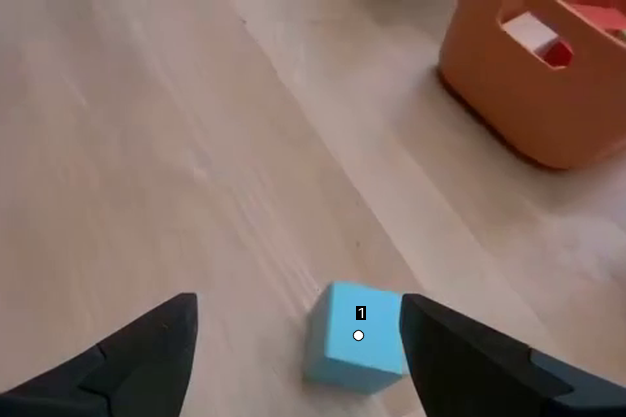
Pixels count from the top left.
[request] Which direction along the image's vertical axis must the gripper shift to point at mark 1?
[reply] Move down in the image.
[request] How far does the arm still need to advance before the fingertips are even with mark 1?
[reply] 1.2 inches more.
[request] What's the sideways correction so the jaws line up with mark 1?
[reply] Probably 1.0 inches to the right.
